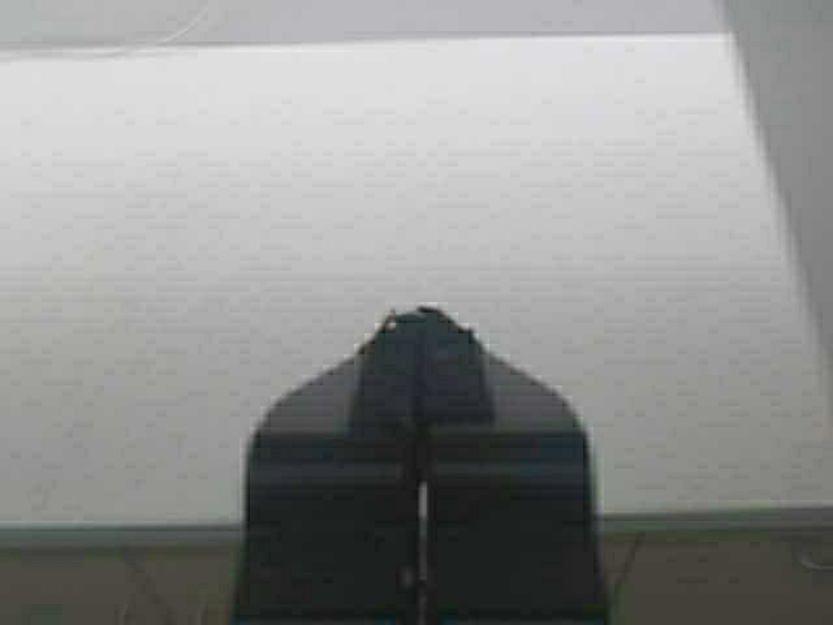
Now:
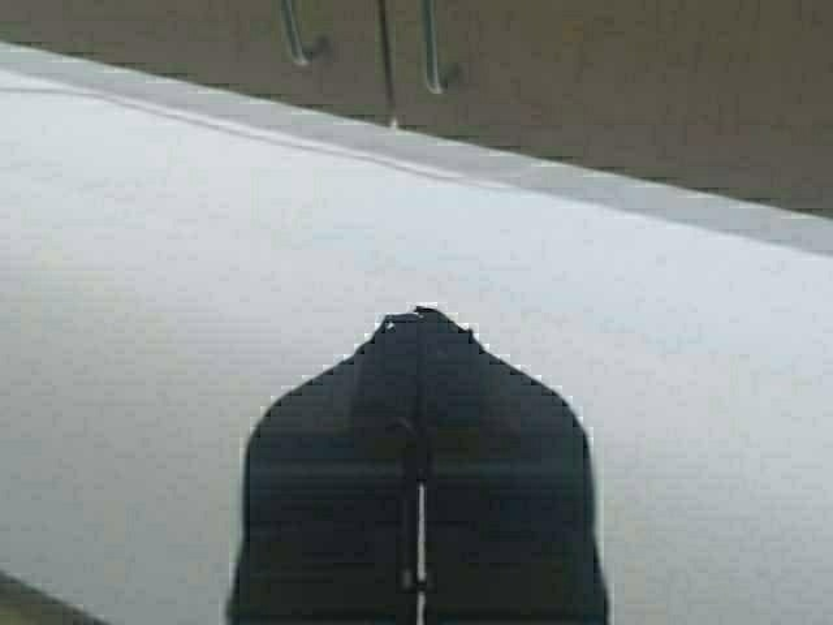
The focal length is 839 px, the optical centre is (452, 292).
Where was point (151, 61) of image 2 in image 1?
out of view
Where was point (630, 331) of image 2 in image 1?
[296, 148]
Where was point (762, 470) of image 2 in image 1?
[433, 217]
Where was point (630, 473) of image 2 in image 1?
[324, 253]
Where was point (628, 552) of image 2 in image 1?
[337, 311]
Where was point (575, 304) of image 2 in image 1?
[241, 140]
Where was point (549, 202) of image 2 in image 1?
[194, 66]
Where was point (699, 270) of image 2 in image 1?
[344, 85]
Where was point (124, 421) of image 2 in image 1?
out of view
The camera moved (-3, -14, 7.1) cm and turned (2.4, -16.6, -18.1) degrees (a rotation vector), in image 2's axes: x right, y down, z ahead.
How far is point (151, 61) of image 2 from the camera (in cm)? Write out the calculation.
Match in image 1: out of view, so can't triangulate
Depth by eye ≈ 50.6 cm
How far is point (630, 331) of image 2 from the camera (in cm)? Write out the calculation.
Match in image 1: (296, 148)
Lens distortion: small
Corrected for the turn = (296, 148) rotated by (-2.4, 16.6, 18.1) degrees = (584, 181)
Parallax in y = 181 - 331 = -150 px
Pixels from centre = 181 - 292 = -111 px
Depth = (focal length * move down - pixels from centre * move ahead) / parallax = (839 * (-14) - (-111) * 7.1) / (-150) = (-11746 - (-788.1)) / (-150) = -10957.9 / (-150) = 73.1 cm
